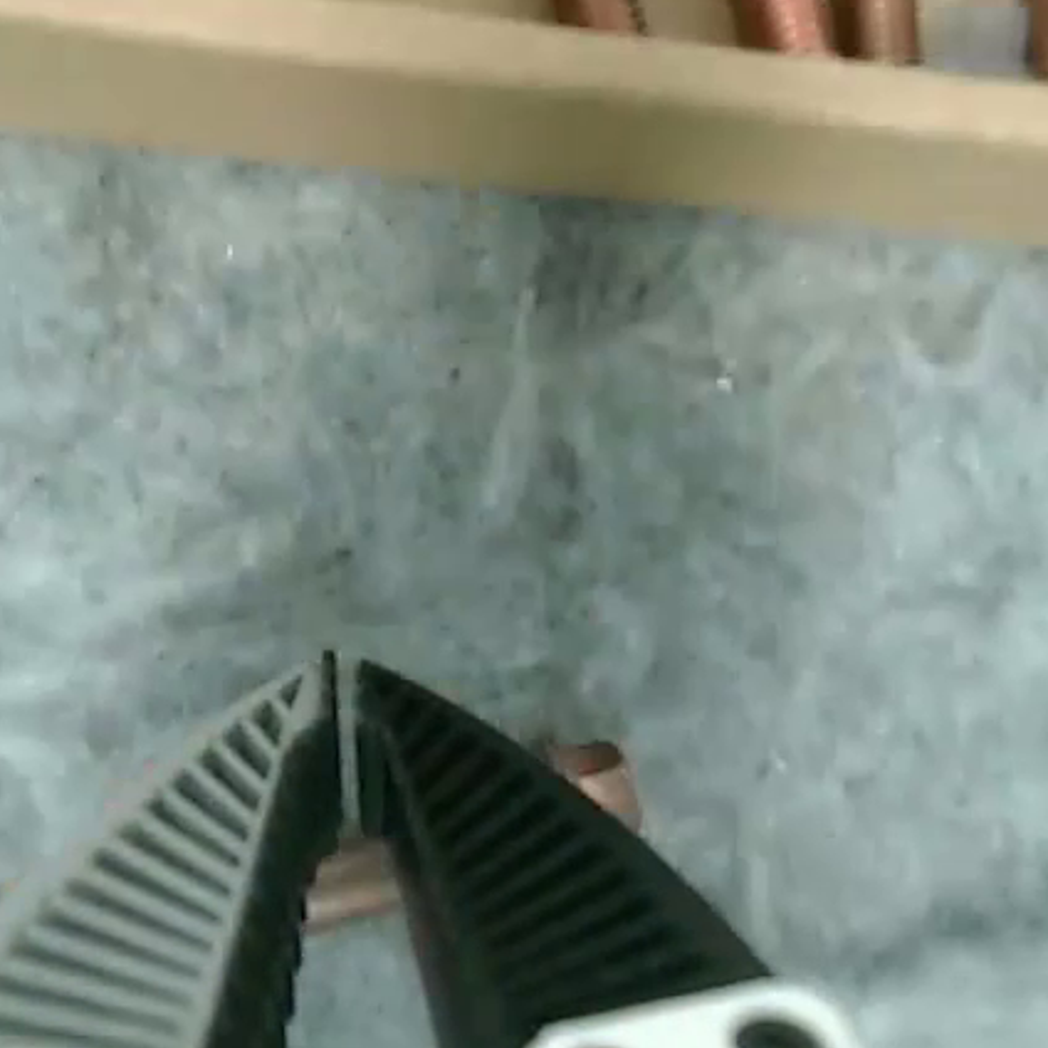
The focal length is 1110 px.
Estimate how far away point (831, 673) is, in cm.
16.8
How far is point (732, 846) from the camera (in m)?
0.165
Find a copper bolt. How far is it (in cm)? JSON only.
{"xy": [873, 6], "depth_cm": 15.7}
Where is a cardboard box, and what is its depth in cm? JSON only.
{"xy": [406, 72], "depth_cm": 12.7}
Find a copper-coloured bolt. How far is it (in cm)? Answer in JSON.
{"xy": [611, 11], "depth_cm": 15.0}
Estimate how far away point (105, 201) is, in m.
0.151
